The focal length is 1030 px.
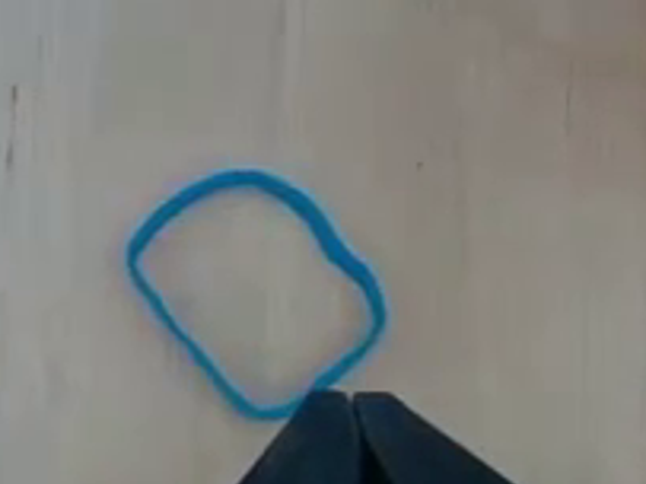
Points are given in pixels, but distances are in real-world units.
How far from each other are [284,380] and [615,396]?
0.258 feet

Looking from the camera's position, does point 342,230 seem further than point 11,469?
Yes

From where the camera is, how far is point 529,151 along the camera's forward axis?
26.5 centimetres

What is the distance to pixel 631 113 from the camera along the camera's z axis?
27.1 centimetres

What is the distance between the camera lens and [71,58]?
25.5cm

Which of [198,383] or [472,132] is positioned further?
[472,132]

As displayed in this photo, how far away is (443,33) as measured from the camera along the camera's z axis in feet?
0.887

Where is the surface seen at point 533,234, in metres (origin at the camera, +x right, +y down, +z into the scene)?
(0.051, -0.002, 0.259)

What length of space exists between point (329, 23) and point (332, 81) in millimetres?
16

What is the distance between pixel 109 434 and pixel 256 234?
0.193ft

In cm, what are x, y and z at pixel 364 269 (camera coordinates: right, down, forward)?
(0.9, 0.7, 25.1)

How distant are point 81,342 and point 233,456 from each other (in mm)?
44

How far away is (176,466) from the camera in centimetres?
23.3

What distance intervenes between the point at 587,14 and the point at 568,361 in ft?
0.301

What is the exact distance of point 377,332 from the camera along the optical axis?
0.809ft

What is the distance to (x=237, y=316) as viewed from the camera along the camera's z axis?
24.4 centimetres

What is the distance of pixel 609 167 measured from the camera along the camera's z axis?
0.874ft

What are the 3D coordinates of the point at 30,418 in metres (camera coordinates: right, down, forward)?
(-0.068, 0.041, 0.231)

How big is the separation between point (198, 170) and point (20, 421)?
74 millimetres

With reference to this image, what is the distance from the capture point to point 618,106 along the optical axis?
0.890 feet
